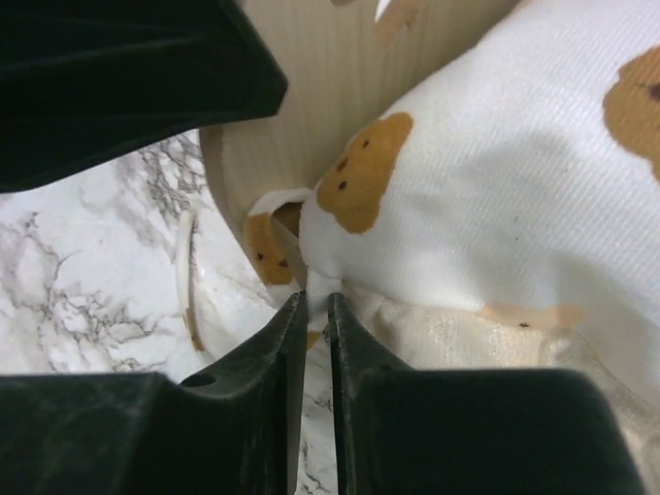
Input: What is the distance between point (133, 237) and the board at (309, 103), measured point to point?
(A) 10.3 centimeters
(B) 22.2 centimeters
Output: B
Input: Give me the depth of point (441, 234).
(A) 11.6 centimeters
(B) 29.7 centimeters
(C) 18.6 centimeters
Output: A
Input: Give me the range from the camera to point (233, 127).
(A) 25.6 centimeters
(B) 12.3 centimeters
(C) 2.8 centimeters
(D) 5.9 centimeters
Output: B
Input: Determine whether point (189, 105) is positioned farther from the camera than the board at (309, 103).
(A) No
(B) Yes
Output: A
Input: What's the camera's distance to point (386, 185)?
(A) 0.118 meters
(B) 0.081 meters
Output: A
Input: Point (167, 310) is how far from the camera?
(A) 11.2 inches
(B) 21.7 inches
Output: A
